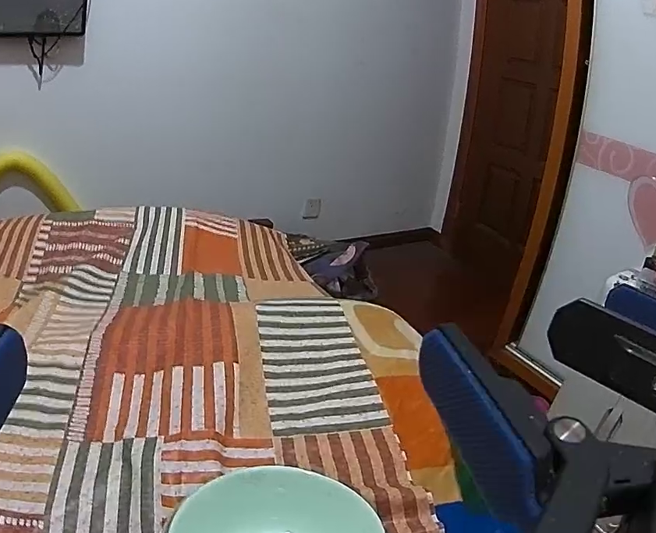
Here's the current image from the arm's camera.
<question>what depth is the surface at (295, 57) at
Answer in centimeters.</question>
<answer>176.9cm</answer>
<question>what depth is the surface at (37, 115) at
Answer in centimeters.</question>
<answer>131.2cm</answer>
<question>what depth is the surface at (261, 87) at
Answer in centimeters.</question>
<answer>174.2cm</answer>
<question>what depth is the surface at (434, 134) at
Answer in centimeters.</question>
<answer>241.0cm</answer>
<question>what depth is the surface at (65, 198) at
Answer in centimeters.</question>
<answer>147.2cm</answer>
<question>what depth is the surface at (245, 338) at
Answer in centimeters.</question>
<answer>59.6cm</answer>
